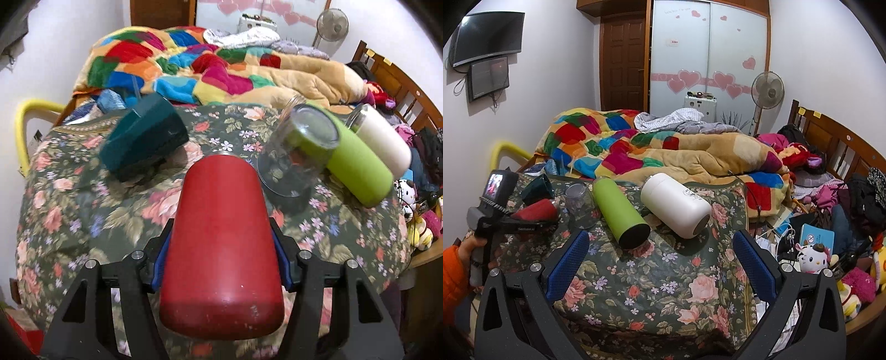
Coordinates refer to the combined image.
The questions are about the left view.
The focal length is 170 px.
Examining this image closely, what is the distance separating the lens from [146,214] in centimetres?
16.3

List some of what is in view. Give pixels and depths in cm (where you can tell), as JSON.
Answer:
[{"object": "red cup", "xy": [221, 249], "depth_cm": 7.0}, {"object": "green bottle", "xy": [357, 165], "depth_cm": 16.0}, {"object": "clear glass", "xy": [299, 155]}, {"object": "colourful quilt", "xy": [180, 69], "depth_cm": 52.3}, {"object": "dark teal cup", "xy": [143, 138], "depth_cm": 14.3}, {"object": "white bottle", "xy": [381, 141]}]

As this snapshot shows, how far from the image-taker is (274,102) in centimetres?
41.8

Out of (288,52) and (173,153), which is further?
(288,52)

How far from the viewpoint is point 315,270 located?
0.061 meters

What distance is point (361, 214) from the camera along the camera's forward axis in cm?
18.3

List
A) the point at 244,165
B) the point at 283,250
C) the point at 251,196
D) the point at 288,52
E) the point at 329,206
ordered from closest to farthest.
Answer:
the point at 283,250
the point at 251,196
the point at 244,165
the point at 329,206
the point at 288,52

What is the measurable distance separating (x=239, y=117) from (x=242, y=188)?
16.6 cm

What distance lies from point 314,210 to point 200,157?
15.2cm

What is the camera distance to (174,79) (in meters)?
0.426

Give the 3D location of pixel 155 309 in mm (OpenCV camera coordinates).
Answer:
(-57, 112, 105)

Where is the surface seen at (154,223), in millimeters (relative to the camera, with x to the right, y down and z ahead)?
(-69, 46, 160)

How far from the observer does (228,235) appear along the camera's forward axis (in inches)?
3.00

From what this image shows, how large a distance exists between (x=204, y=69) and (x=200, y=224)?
0.541 m

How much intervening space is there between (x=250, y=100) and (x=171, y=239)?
0.394 metres

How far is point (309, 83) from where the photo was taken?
47.6cm

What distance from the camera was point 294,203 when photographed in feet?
0.600

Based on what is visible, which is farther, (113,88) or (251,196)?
(113,88)
